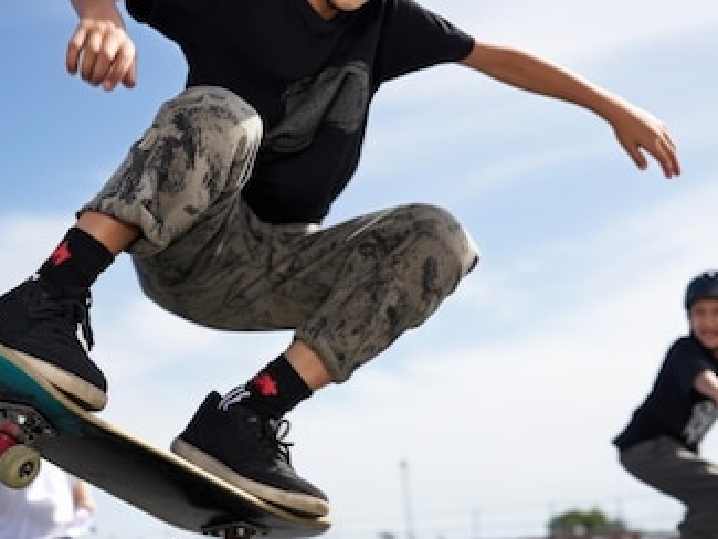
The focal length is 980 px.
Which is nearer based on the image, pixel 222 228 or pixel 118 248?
pixel 118 248

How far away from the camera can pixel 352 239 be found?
2866 millimetres

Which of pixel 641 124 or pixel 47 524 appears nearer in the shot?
pixel 641 124

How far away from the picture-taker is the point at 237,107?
2.33 m

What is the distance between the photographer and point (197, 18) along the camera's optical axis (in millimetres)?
2735

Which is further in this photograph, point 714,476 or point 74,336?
point 714,476

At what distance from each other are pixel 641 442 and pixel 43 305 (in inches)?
184

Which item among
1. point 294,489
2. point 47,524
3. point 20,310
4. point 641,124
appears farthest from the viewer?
point 47,524

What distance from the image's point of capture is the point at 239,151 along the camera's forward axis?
2327mm

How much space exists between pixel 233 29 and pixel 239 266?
69 cm

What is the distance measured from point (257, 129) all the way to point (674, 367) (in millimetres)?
4169

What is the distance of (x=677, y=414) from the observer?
19.5 feet

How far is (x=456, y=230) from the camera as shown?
109 inches

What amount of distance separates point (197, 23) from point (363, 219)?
0.75m

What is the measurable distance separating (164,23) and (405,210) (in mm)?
873

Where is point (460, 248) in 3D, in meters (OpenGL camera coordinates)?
(0.28, 0.06, -2.77)

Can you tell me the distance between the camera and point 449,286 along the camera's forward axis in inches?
109

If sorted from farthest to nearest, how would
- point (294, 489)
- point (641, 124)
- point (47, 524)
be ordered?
point (47, 524)
point (641, 124)
point (294, 489)

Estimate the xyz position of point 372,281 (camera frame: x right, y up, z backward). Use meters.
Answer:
(0.03, -0.03, -2.71)

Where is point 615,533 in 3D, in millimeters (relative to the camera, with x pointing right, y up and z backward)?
(6374, -6574, -25482)

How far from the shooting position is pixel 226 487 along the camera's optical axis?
2.32 metres

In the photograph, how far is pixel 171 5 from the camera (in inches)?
106

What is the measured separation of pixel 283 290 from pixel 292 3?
0.85 meters
